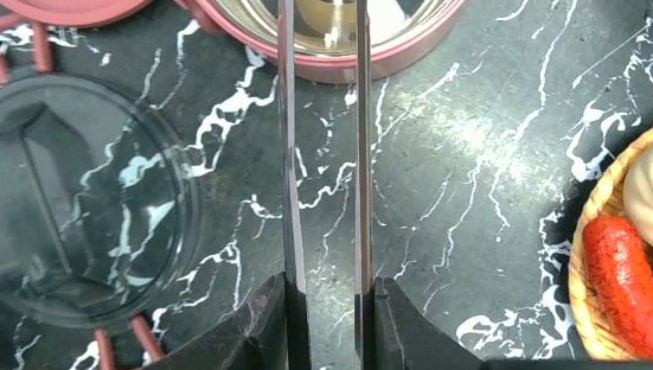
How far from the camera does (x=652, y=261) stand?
0.252 meters

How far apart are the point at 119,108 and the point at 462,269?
0.213 metres

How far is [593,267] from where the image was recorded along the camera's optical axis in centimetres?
24.0

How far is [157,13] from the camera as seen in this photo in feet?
0.974

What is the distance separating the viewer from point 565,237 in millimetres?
278

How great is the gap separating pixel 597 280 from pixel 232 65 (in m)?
0.222

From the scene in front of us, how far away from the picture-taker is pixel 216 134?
0.298 m

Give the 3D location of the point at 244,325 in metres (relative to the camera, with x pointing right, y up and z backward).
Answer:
(-0.016, -0.028, -0.102)

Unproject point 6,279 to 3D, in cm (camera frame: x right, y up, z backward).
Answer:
(-18.4, -5.5, -30.2)

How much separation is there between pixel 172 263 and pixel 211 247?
0.081 ft

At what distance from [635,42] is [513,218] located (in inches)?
4.43

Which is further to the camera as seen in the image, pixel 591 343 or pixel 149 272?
pixel 149 272

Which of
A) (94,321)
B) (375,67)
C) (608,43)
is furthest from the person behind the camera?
(94,321)

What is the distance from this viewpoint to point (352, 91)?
286mm

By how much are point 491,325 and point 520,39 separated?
0.159 metres

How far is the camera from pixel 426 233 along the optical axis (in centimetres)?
28.7

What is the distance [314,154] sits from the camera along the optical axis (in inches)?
11.48

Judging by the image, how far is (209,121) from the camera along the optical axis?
0.297 metres

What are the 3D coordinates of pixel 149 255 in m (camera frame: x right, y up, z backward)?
(-0.103, -0.042, -0.306)

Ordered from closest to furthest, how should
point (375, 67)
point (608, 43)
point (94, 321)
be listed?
point (375, 67)
point (608, 43)
point (94, 321)

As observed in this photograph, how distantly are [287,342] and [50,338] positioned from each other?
25.1cm

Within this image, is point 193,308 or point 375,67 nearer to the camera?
point 375,67

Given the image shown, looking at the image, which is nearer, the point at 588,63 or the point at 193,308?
the point at 588,63
